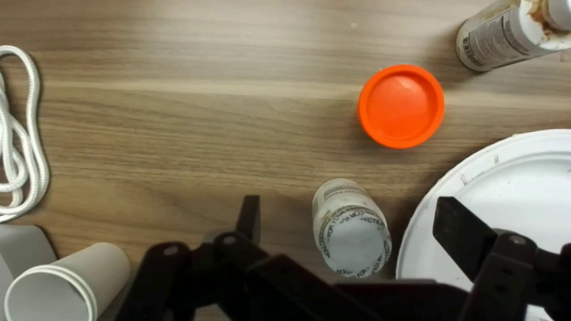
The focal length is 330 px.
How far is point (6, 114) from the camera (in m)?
0.26
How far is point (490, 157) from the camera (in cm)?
23.0
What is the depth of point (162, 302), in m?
0.09
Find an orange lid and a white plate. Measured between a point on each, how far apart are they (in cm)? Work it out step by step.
Orange lid: at (401, 99), depth ~ 19.9 cm
White plate: at (508, 182), depth ~ 25.1 cm
Difference in the image plane ~ 11.4 cm
Depth difference = 25.1 - 19.9 = 5.2 cm
Total distance = sqrt(difference in the image plane**2 + depth difference**2) = sqrt(11.4**2 + 5.2**2) = 12.5 cm
